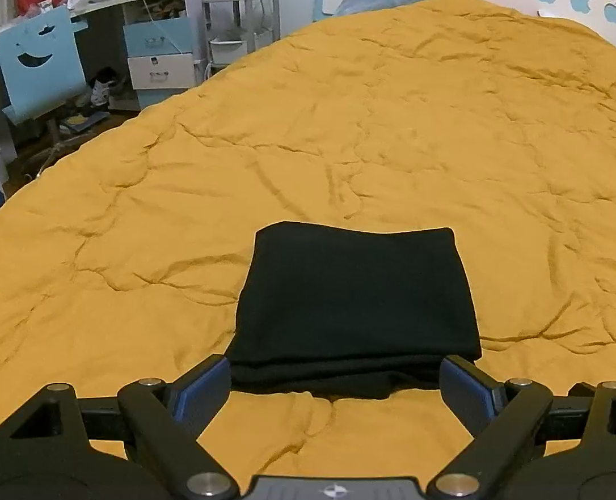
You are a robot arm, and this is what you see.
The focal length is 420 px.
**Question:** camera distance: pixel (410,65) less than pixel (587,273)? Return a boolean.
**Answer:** False

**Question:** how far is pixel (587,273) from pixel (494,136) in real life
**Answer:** 15.9 inches.

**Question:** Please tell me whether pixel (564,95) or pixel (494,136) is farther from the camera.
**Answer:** Pixel (564,95).

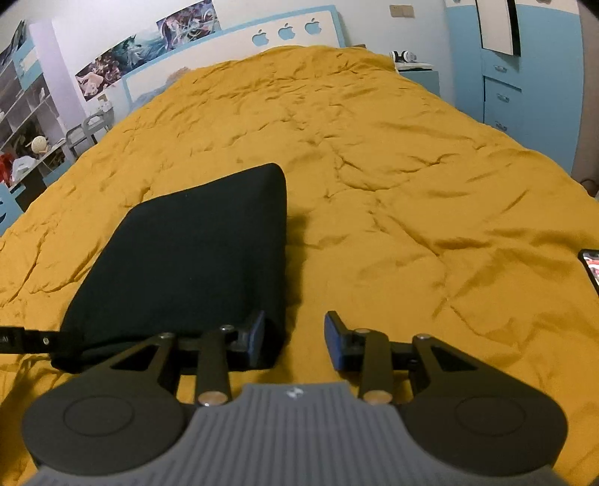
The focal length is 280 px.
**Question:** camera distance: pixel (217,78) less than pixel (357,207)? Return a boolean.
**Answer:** False

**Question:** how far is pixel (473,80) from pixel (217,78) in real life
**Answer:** 63.0 inches.

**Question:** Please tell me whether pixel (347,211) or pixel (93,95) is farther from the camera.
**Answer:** Pixel (93,95).

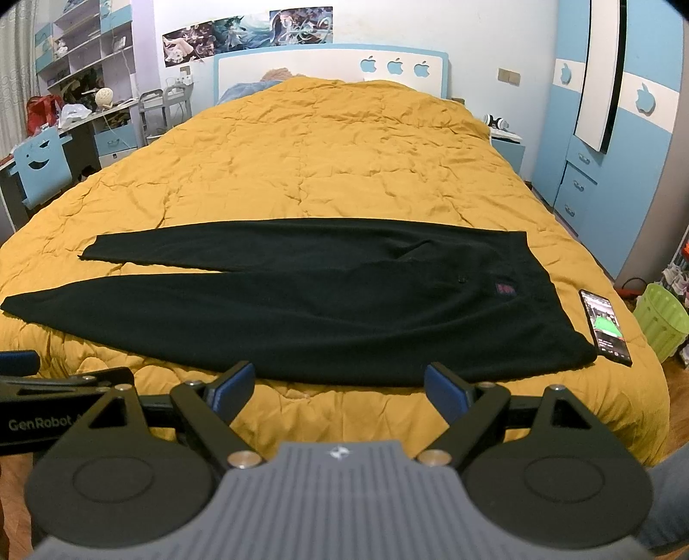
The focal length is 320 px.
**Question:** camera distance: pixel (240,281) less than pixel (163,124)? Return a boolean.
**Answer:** True

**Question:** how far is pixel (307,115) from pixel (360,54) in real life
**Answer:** 30.6 inches.

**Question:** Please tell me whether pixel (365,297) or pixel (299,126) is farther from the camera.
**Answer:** Pixel (299,126).

